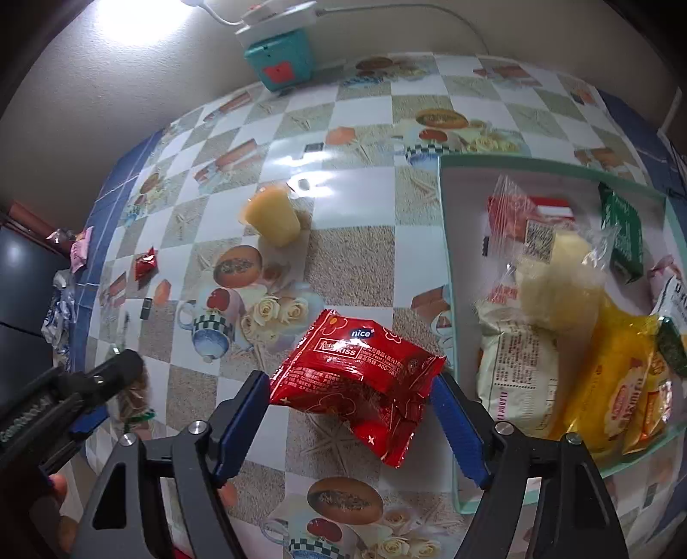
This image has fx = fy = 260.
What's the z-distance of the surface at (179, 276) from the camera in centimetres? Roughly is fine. about 23 cm
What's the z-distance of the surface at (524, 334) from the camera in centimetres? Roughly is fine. about 13 cm
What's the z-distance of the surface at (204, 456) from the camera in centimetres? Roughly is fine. about 6 cm
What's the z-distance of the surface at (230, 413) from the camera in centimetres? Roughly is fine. about 8 cm
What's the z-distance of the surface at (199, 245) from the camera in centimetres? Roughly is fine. about 23 cm
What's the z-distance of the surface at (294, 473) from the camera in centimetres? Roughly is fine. about 16 cm
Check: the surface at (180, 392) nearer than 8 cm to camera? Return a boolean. false
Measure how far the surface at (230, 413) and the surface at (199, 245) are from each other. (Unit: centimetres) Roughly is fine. about 21 cm
